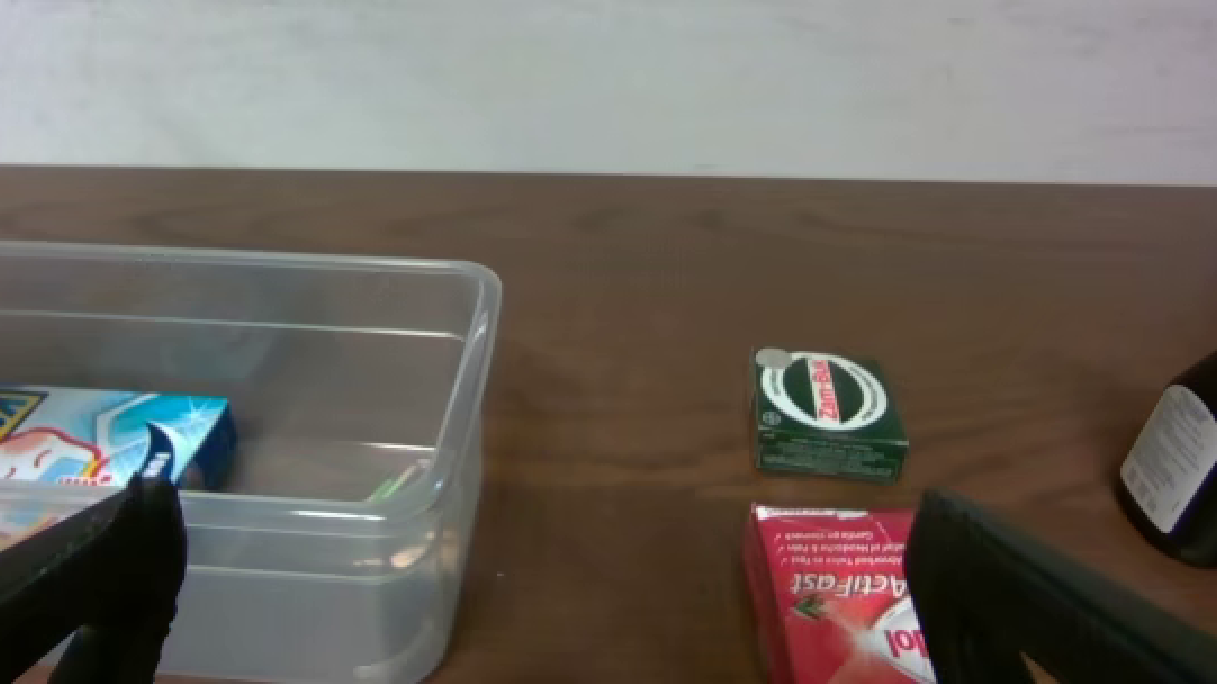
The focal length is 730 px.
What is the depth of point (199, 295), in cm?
30.5
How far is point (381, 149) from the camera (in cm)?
60.4
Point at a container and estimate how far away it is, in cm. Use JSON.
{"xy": [338, 343], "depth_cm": 31.2}
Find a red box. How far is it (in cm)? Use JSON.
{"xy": [837, 626], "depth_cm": 22.5}
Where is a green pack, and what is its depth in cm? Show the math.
Location: (824, 410)
Edges: (754, 408), (899, 422)
Span in pixels = √((899 - 754)² + (422 - 408)²) = 146 px
Real span ≈ 6.2 cm
Depth = focal length × real span / span in pixels = 730 × 6.2 / 146 = 31.0 cm
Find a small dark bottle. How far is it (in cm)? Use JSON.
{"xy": [1193, 489], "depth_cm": 27.2}
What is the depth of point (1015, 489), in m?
0.32
